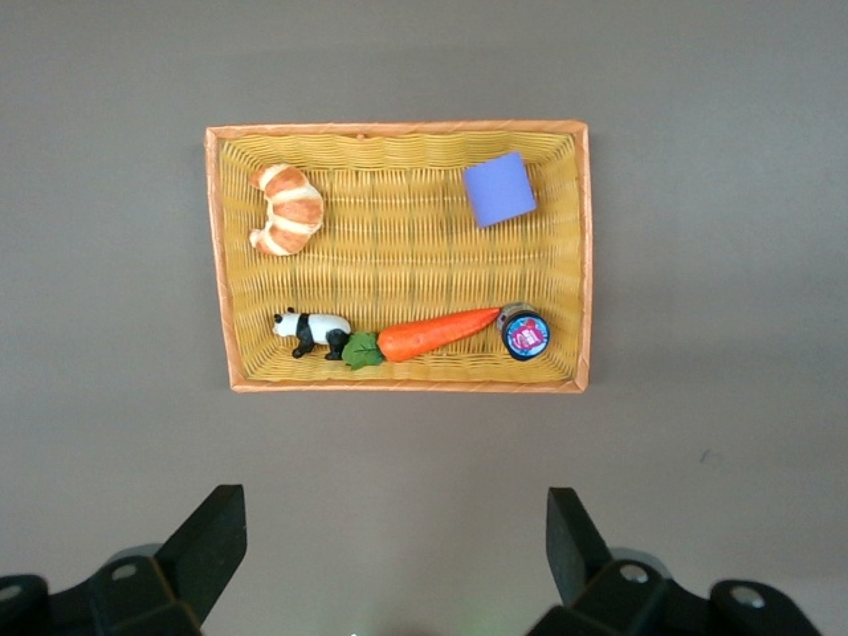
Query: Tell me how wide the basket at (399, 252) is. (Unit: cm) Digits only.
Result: 27.8
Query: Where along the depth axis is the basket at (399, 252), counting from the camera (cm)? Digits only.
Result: 60.0
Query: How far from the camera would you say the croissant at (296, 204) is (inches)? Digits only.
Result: 21.6
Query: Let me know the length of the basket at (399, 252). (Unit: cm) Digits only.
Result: 39.8
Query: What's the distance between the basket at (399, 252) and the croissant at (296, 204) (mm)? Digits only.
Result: 127
